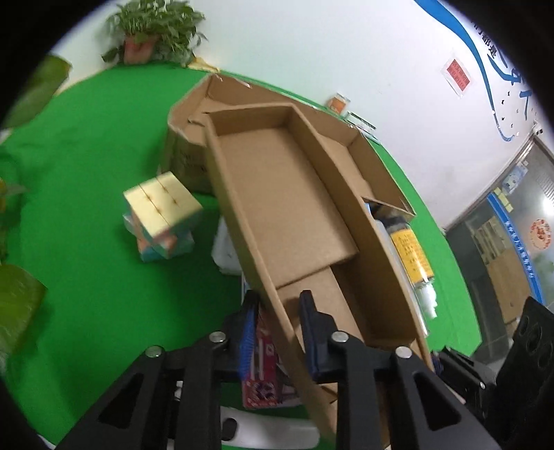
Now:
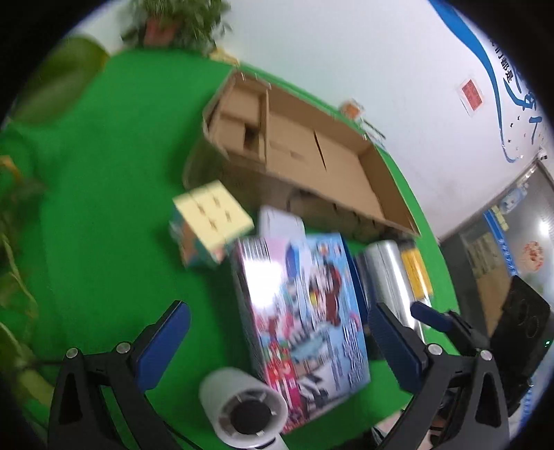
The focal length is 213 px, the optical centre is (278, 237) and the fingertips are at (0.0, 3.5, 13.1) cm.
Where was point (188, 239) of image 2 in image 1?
[138, 228]
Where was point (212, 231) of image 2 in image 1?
[156, 217]
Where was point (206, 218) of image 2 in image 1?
[153, 205]
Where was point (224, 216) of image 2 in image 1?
[171, 202]
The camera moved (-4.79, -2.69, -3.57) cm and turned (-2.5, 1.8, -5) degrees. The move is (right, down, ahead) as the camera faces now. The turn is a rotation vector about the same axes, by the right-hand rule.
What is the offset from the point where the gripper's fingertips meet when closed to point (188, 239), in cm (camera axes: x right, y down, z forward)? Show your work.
In image 1: (138, 228)
Lens distortion: too large to triangulate
Depth by eye ~ 17.1 cm
Right of the camera ~ -7.7 cm
Down from the camera ~ 0.1 cm
Offset = (right, down, depth) - fingertips = (-7.7, 0.1, 17.1) - (0.0, 3.5, 13.1) = (-7.7, -3.4, 4.0) cm
Between the fingers? no
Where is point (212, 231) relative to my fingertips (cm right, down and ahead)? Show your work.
In image 1: (156, 217)
Lens distortion: too large to triangulate
Depth by eye ~ 16.9 cm
Right of the camera ~ -5.4 cm
Down from the camera ~ -0.5 cm
Offset = (right, down, depth) - fingertips = (-5.4, -0.5, 16.9) - (0.0, 3.5, 13.1) = (-5.4, -4.0, 3.8) cm
Between the fingers? no
